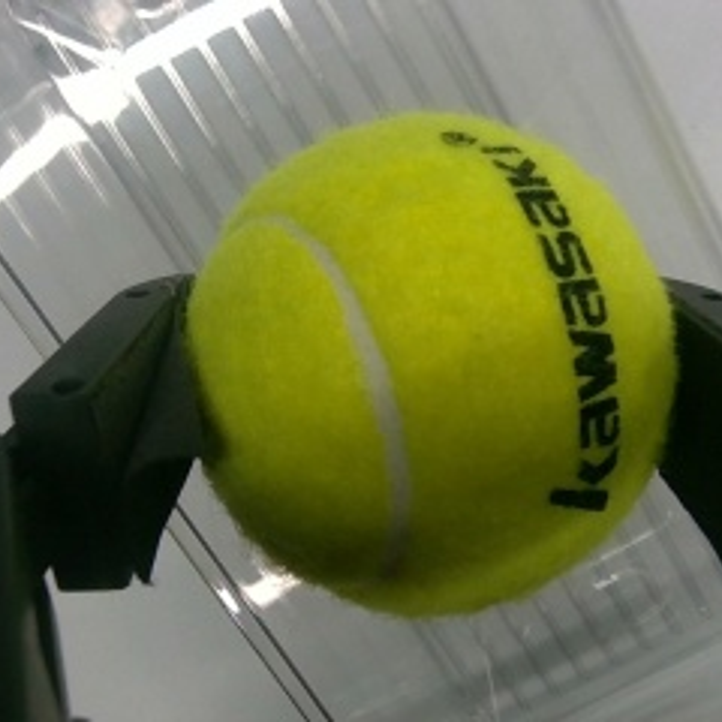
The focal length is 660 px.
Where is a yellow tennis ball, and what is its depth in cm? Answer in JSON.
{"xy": [431, 362], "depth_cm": 5.7}
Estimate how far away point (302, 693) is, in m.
0.196
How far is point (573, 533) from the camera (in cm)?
6.6
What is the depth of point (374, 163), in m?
0.065
